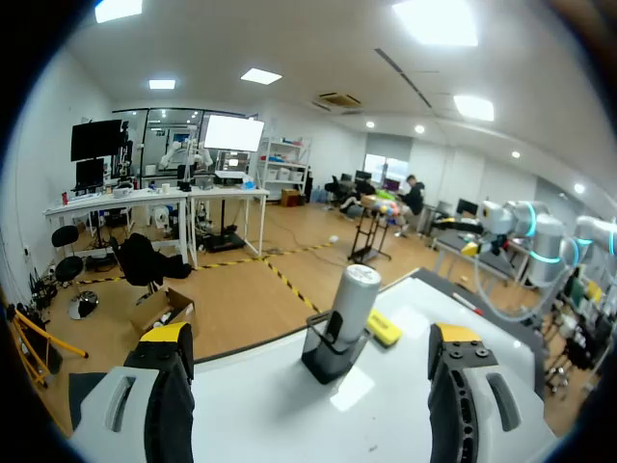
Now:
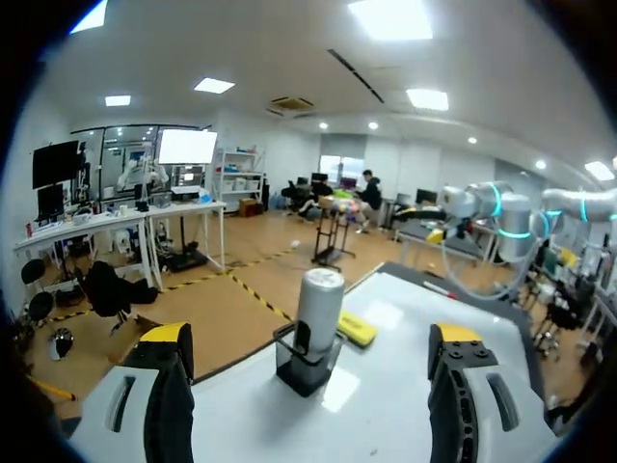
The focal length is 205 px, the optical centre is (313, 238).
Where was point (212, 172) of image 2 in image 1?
[257, 160]
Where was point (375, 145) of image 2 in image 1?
[420, 149]
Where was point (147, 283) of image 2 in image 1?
[182, 259]
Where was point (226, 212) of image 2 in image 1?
[268, 200]
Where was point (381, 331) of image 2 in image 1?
[405, 334]
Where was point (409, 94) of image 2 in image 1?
[455, 100]
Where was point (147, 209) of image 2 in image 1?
[189, 190]
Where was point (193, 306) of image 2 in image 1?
[225, 286]
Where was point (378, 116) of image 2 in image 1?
[425, 120]
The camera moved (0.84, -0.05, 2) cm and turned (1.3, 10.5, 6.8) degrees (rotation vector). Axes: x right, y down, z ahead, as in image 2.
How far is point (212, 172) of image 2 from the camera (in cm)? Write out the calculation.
In image 1: (257, 160)
Lens distortion: too large to triangulate
Estimated depth ≈ 419.2 cm
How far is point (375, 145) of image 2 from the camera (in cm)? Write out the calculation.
In image 1: (420, 149)
Lens distortion: too large to triangulate
Estimated depth ≈ 466.7 cm
